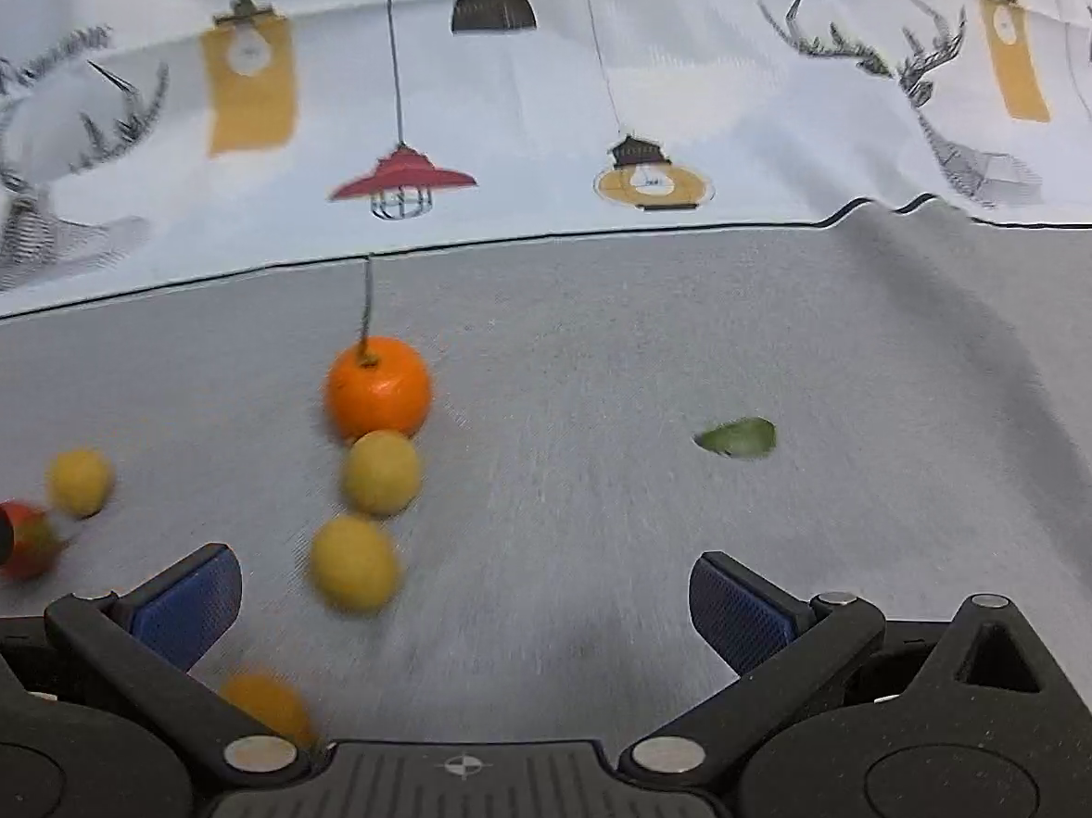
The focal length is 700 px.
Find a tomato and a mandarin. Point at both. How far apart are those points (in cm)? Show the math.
Tomato: at (31, 540), depth ≈ 21.1 cm
Mandarin: at (378, 387), depth ≈ 23.4 cm
Offset across the image ≈ 13.9 cm
Depth offset = 23.4 − 21.1 = 2.3 cm
Distance = √(offset across the image² + depth offset²) = √(13.9² + 2.3²) = 14.1 cm
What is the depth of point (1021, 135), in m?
0.384
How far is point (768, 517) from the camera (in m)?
0.211
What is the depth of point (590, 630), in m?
0.190
